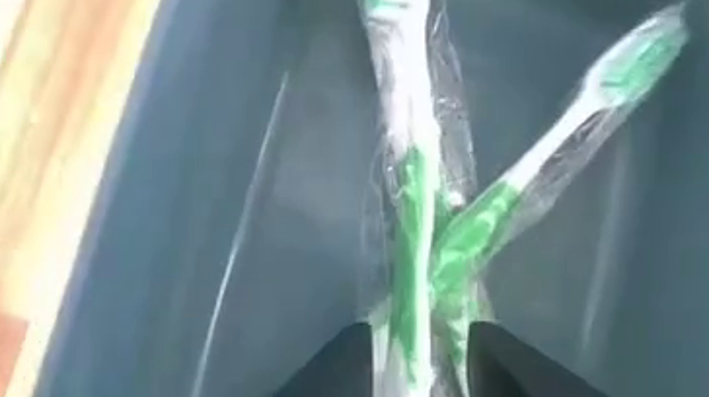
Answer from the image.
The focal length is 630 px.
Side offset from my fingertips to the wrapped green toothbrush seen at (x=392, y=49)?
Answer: left: 0.5 centimetres
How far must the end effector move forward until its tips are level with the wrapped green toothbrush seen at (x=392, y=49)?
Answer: ~7.4 centimetres
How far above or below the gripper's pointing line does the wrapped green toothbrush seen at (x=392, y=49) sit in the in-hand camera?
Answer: up: 4.3 centimetres
